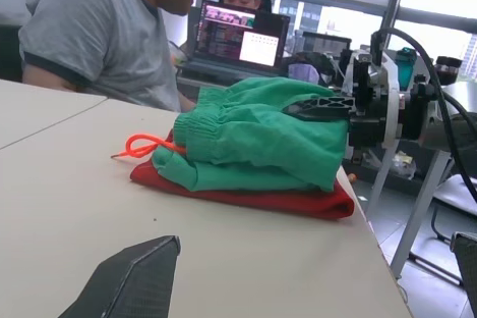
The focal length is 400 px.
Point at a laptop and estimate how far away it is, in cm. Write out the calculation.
Pixel: (243, 40)
Opposite edges: (196, 36), (282, 52)
Apparent span = √((282 − 196)² + (52 − 36)²) = 87 px
Physical span ≈ 30.0 cm
Depth = focal length × physical span ÷ apparent span = 400 × 30.0 ÷ 87 = 137.9 cm
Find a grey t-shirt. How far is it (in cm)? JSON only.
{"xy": [114, 32], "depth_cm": 82.8}
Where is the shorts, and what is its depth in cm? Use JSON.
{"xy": [256, 133], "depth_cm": 38.1}
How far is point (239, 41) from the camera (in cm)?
136.1
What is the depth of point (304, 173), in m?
0.39
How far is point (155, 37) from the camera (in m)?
0.91
